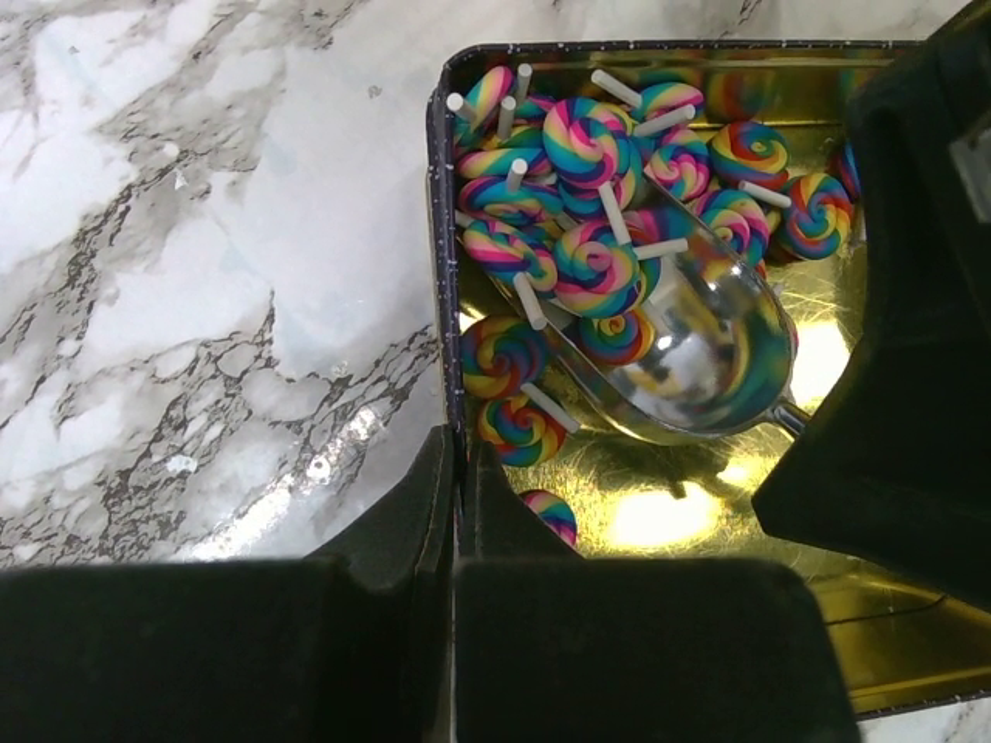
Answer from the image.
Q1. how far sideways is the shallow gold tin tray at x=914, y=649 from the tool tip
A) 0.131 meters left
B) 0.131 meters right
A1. B)

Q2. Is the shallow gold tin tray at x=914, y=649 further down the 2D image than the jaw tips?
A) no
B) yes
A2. B)

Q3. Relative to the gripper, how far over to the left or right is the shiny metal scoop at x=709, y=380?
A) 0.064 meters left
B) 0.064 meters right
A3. B)

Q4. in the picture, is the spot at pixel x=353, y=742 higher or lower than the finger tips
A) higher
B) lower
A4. B)

